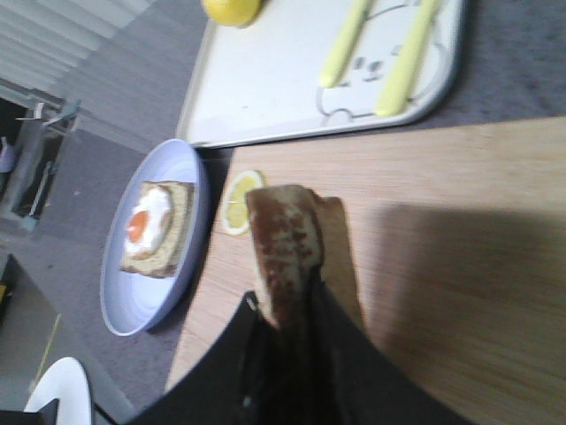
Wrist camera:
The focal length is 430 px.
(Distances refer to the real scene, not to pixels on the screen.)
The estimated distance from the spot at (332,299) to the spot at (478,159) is 149 mm.
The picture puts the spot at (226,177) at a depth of 427 mm.
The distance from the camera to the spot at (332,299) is 103 mm.
